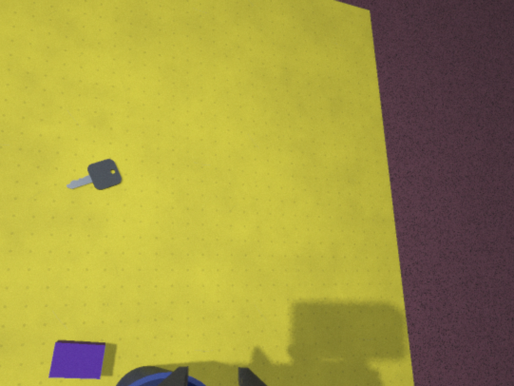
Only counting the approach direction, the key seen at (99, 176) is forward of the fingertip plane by 0.18 metres.
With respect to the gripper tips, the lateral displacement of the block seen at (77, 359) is 0.10 metres to the left.
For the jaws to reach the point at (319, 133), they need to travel 0.12 metres to the right, 0.13 metres up and 0.27 metres forward.
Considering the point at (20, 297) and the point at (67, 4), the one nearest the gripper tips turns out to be the point at (20, 297).
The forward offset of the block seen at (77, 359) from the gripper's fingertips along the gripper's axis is 0.11 metres.
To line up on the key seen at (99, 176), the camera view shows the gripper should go up.
